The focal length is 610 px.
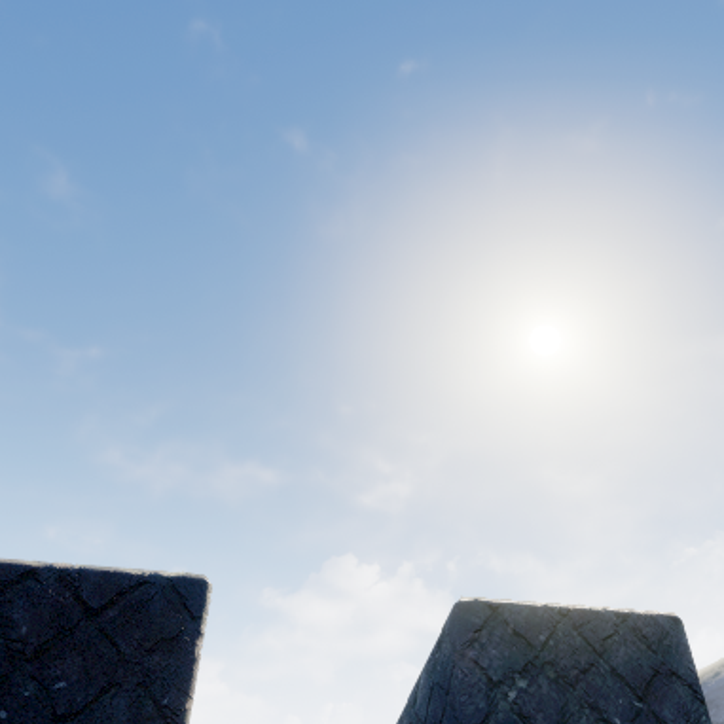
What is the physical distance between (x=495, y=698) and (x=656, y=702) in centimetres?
88

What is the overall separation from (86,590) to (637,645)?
2.59 m

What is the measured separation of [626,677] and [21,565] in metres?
2.74

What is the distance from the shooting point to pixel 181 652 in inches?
96.1

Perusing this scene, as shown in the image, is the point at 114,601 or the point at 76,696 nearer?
the point at 76,696

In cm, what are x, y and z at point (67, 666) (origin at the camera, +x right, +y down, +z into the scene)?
(-105, 112, 233)

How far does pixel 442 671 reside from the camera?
289 cm

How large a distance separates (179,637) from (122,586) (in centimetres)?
31

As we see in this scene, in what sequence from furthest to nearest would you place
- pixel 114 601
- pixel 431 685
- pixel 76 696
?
1. pixel 431 685
2. pixel 114 601
3. pixel 76 696

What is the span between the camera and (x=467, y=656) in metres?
2.74

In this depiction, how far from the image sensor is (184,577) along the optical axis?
8.62 ft

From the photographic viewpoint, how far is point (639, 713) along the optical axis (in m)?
2.77

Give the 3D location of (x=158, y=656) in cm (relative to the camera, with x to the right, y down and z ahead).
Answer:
(-75, 114, 242)

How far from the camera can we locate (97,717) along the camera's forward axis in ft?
7.41

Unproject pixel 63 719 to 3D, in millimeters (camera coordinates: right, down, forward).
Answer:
(-1014, 1254, 2233)

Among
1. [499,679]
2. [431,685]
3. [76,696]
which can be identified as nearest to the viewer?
[76,696]

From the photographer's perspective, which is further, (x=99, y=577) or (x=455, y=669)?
(x=455, y=669)

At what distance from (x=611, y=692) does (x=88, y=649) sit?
2.31m

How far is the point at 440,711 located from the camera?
111 inches

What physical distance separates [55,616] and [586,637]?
2.37 metres

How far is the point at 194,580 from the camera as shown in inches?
103

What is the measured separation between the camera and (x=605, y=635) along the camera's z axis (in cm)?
296

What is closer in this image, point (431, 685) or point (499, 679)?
point (499, 679)
